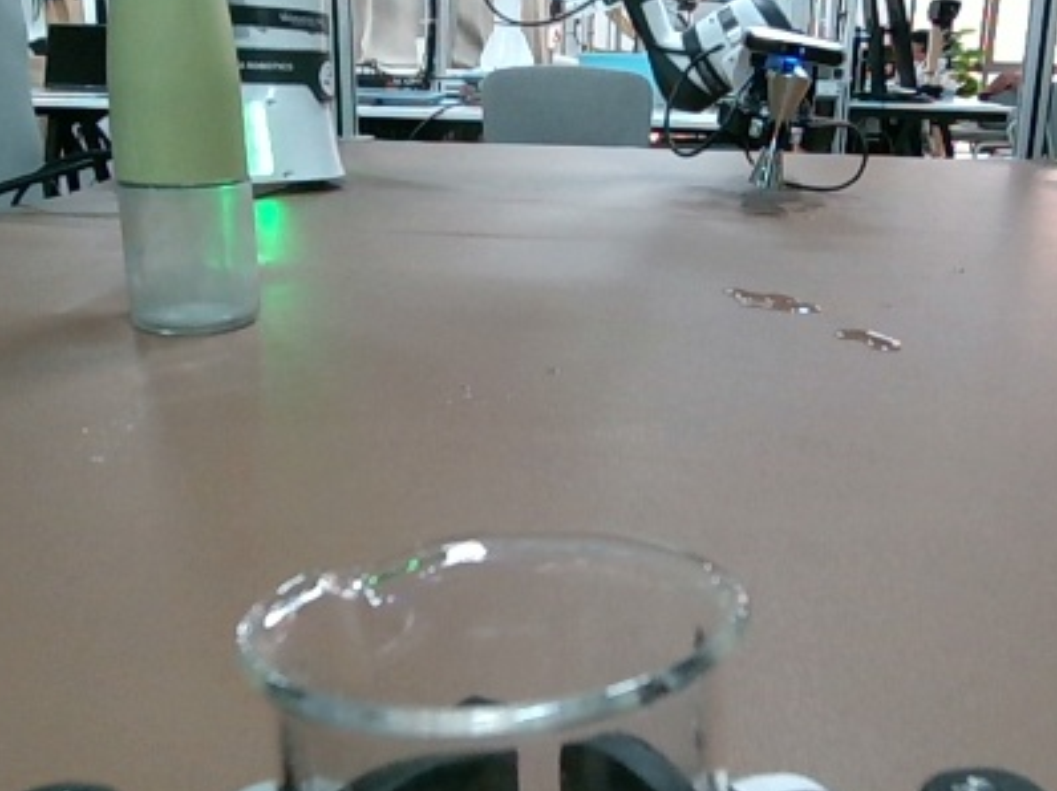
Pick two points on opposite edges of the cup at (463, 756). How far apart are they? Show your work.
True size ≈ 4.6 cm
Opposite edges: (282, 756), (710, 756)
Apparent size = 710 - 282 = 428 px
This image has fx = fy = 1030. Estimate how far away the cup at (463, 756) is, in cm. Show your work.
Depth = focal length × true size / apparent size = 1030 × 4.6 / 428 = 11.1 cm
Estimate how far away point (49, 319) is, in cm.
59.9
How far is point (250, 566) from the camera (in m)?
0.327
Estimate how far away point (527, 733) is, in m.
0.107
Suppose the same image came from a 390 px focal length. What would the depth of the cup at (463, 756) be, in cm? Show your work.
Depth = focal length × true size / apparent size = 390 × 4.6 / 428 = 4.2 cm
